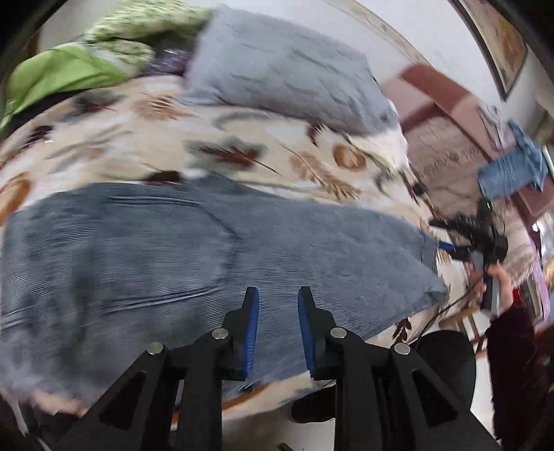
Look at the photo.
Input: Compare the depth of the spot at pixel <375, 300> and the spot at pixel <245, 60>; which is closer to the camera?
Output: The spot at pixel <375, 300>
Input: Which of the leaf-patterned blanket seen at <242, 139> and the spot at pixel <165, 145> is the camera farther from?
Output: The leaf-patterned blanket seen at <242, 139>
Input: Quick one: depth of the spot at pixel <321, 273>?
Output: About 22.8 centimetres
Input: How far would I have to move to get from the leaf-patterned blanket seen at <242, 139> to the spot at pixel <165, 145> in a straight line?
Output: About 14.9 centimetres
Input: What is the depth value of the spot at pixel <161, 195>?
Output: About 19.9 centimetres
